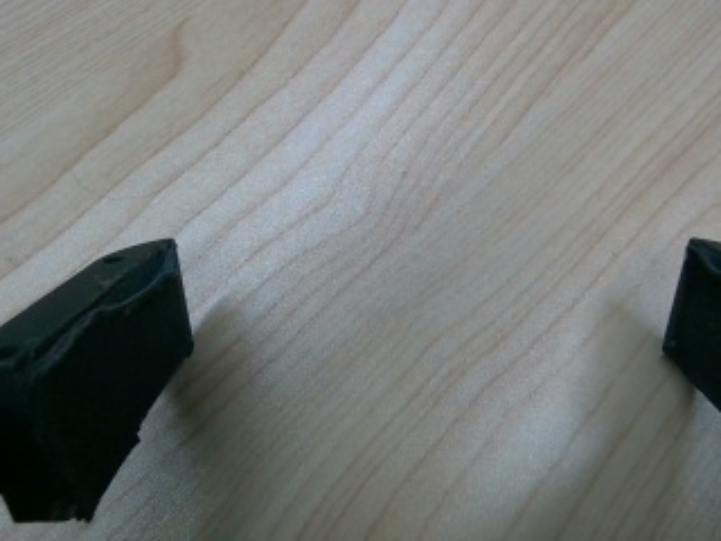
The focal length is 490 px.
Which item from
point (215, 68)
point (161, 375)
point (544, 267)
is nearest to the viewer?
point (161, 375)

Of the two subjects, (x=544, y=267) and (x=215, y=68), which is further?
(x=215, y=68)

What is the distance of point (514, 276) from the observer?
102mm

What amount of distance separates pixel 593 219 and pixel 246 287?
77 mm

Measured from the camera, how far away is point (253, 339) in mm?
100

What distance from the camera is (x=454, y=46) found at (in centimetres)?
12.5

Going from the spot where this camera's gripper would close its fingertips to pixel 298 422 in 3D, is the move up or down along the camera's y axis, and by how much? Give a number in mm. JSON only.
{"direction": "down", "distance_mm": 27}

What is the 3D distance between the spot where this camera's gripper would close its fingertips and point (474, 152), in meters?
0.032

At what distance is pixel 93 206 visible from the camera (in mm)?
113

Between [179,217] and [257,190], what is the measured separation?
18mm

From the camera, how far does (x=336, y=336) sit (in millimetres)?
99

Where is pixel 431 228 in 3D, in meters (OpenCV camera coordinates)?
(0.016, -0.009, 0.107)

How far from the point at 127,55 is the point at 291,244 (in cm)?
7.1

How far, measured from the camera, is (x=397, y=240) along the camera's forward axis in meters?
0.107

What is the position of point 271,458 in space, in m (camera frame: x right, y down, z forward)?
(-0.016, 0.035, 0.092)

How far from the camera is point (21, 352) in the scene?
5.8 centimetres

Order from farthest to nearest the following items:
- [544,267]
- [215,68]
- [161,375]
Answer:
[215,68] > [544,267] > [161,375]

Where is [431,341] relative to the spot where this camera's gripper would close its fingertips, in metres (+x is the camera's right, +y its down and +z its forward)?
(-0.003, 0.012, -0.013)

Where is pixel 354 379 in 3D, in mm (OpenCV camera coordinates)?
(-1, 21, 96)

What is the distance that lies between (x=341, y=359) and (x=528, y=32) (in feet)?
0.320

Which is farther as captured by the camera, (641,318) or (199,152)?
(199,152)

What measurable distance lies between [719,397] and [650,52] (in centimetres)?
9.4

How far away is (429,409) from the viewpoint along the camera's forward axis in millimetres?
93

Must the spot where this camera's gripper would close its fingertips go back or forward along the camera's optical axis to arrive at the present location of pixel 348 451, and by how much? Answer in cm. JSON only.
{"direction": "back", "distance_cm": 1.9}

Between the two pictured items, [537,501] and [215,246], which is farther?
[215,246]

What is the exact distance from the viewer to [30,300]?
0.106 metres

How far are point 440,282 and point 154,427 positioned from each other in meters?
0.063
